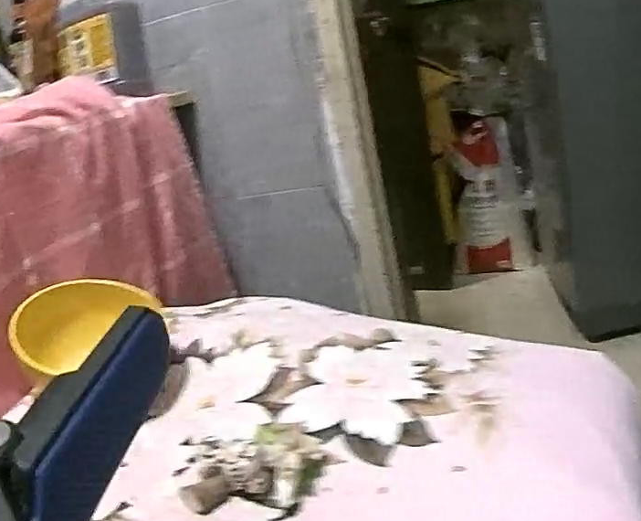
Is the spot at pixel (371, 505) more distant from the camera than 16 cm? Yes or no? Yes
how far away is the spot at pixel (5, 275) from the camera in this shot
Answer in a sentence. Relative to the camera, the spot at pixel (5, 275) sits at a depth of 46.7 cm.
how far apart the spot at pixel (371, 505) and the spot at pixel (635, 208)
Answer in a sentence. The estimated distance from the spot at pixel (635, 208) to the spot at pixel (371, 505) is 101.2 cm.
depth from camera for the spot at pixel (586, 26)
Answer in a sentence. The camera sees the spot at pixel (586, 26) at a depth of 94.9 cm.
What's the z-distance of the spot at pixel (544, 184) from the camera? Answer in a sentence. Along the camera's viewing axis, the spot at pixel (544, 184) is 136.9 cm out.
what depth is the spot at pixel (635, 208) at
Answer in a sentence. In camera coordinates, the spot at pixel (635, 208) has a depth of 106.4 cm.
